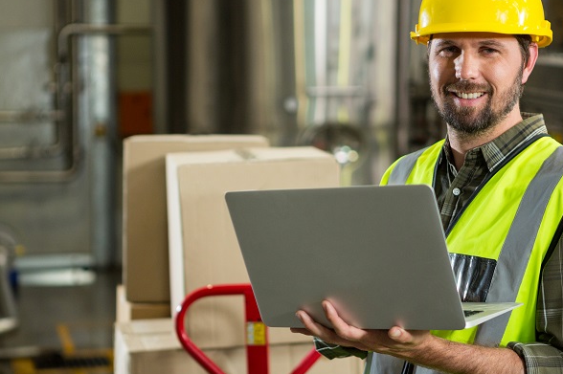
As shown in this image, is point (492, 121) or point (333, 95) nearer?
point (492, 121)

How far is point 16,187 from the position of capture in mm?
8662

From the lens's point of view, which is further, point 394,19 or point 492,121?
point 394,19

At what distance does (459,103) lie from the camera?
1.79 meters

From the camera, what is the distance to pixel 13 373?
602 cm

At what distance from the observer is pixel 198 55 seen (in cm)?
711

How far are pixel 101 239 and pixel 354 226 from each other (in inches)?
297

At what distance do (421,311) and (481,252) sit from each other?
0.23 meters

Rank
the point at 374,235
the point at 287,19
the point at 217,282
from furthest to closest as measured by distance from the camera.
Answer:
the point at 287,19
the point at 217,282
the point at 374,235

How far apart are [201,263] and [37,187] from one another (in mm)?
5857

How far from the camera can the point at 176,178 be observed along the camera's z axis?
3189mm

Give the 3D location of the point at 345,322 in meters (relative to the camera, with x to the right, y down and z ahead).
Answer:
(0.10, 0.22, 1.60)

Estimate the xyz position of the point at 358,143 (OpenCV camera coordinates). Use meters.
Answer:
(0.53, -0.30, 6.75)

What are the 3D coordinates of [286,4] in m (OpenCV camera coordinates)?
(0.04, -1.24, 6.65)

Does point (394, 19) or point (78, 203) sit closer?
point (394, 19)

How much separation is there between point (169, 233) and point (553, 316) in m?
1.94

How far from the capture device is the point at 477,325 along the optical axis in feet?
5.62

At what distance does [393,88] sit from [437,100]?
16.5 feet

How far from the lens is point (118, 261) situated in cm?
888

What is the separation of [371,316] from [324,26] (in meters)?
5.21

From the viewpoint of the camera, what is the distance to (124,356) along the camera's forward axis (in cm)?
319

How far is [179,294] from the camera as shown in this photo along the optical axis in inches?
125

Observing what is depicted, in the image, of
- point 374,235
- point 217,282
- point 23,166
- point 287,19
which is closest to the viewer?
point 374,235
